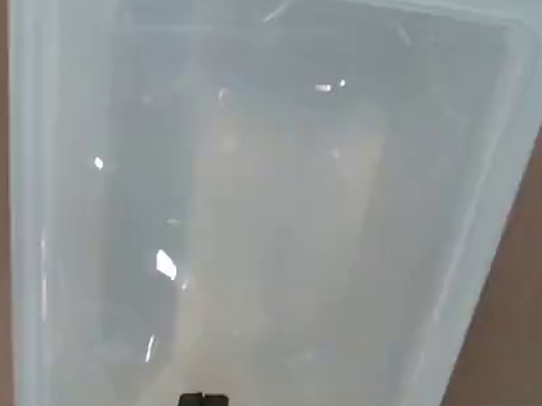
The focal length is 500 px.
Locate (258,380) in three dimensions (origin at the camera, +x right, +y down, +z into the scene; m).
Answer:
(-0.008, 0.107, 0.293)

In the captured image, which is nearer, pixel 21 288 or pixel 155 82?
pixel 155 82

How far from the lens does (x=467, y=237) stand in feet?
0.90

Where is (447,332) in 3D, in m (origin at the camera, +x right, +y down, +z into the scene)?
(0.103, 0.076, 0.294)

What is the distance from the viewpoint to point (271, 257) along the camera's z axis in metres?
0.27

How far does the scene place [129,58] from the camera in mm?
242

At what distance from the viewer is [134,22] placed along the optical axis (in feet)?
0.78

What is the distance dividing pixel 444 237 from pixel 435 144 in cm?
5.2

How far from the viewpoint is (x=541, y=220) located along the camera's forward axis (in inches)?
11.14

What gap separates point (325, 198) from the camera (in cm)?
26.5

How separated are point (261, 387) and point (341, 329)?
6.0 cm

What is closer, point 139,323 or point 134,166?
point 134,166

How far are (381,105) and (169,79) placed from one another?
10.4 centimetres

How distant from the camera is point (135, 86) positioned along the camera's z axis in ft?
0.81

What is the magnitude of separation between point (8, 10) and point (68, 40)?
0.04 m

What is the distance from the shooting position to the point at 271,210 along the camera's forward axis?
266mm

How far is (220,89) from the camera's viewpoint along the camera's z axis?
0.25 metres

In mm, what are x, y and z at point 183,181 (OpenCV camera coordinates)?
(-46, -11, 260)

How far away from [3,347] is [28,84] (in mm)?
170

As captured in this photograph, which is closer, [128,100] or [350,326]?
[128,100]

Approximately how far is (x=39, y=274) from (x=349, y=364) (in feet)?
0.62
